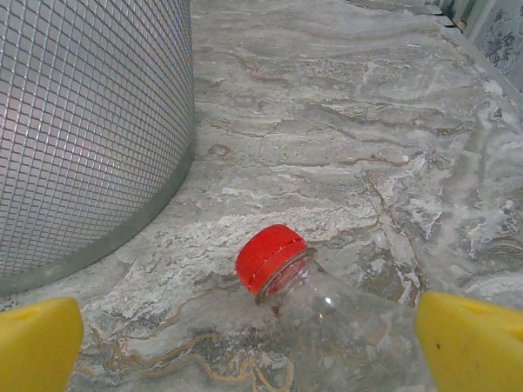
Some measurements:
Say whether the arm needs to shift left or right to align with the red-labelled bottle. right
Give the along-axis distance from the fingertip plane to the red-labelled bottle. Measure in millimetres. Digits only. 38
up/down in my cam frame to face the red-labelled bottle down
